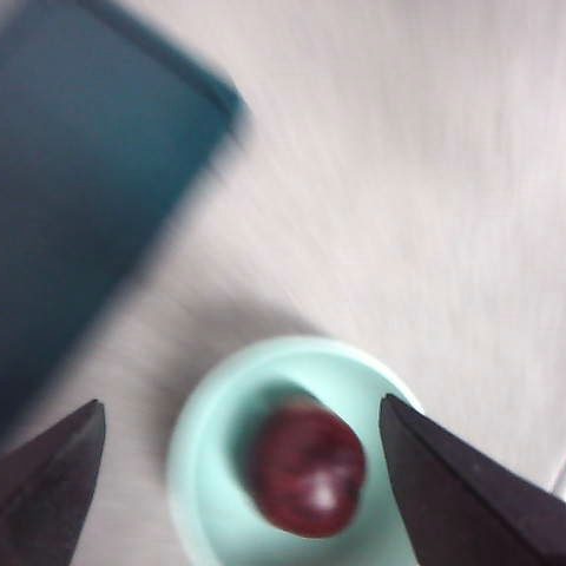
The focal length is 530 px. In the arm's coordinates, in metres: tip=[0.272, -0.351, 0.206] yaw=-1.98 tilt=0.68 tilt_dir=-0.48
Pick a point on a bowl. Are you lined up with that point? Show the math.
Bowl: at (214, 448)
Going straight down, the gripper lands at: (231, 441)
Offset right in the image ≈ -0.010 m
Offset up in the image ≈ -0.003 m
Image right, in the arm's axes = (cos(yaw), sin(yaw)) = (cos(-1.98), sin(-1.98)) = (-0.398, -0.917)
Image up, in the arm's axes = (-sin(yaw), cos(yaw)) = (0.917, -0.398)
Move = offset right · image right + offset up · image up = -0.010 · (-0.398, -0.917) + (-0.003) · (0.917, -0.398) = (0.001, 0.010) m
Goal = tip + move = (0.272, -0.351) + (0.001, 0.010) = (0.273, -0.341) m
Length of the move = √(0.001² + 0.010²) = 0.010 m
Lined up (within 0.02 m)? 0.010 < 0.02, so yes
